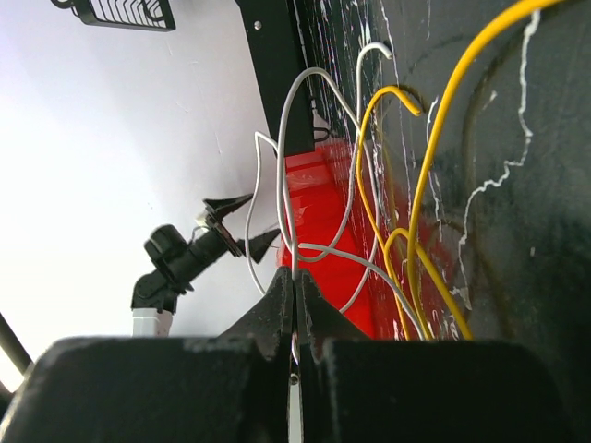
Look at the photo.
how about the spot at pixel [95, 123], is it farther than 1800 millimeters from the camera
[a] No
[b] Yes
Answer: [a]
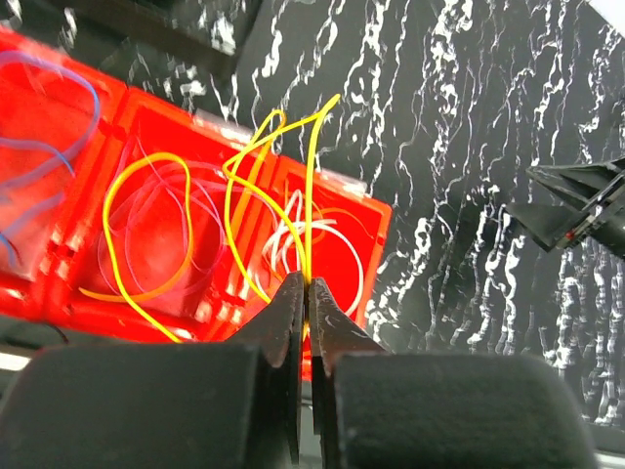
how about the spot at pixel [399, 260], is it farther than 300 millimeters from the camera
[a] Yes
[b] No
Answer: [a]
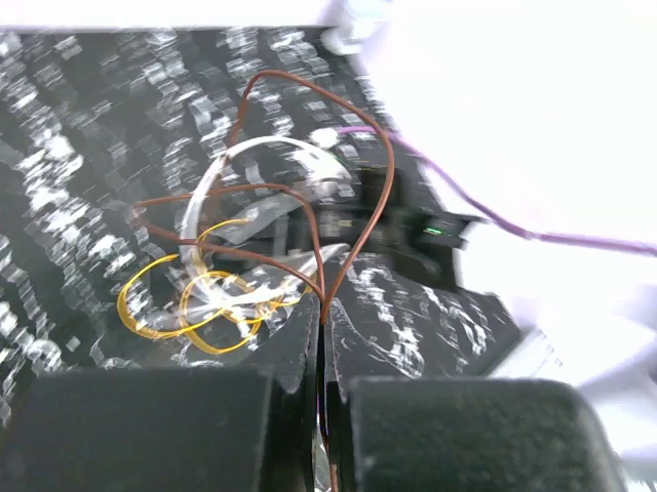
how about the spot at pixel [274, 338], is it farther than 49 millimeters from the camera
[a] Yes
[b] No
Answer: [a]
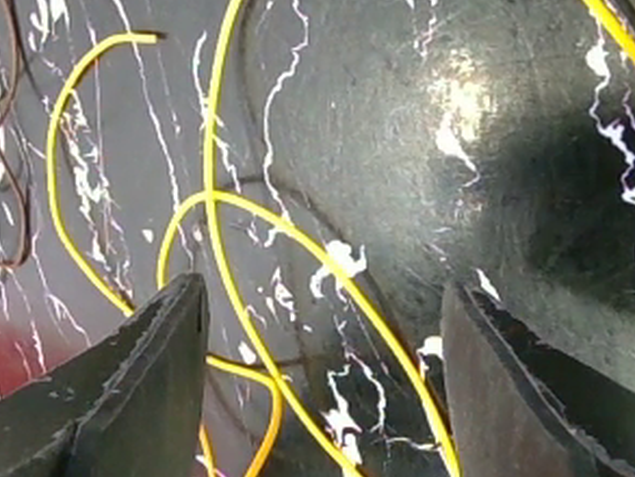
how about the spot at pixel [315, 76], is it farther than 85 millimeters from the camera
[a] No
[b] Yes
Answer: [b]
